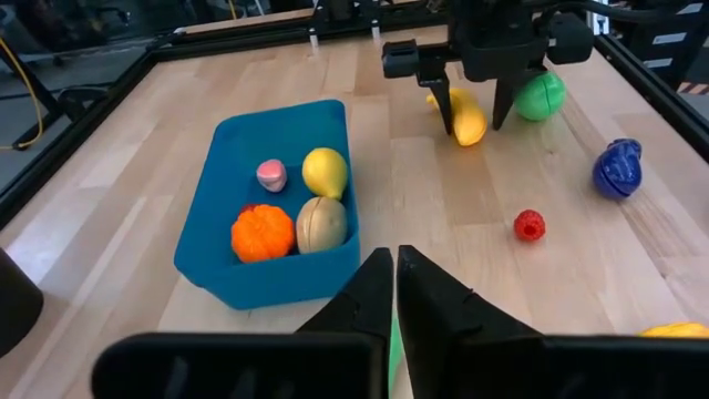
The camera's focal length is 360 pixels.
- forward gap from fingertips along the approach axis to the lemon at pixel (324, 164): 0.220 m
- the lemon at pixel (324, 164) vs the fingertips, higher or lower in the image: Higher
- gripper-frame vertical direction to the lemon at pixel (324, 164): Down
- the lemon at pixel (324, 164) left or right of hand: Left
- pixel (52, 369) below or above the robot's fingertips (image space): Below
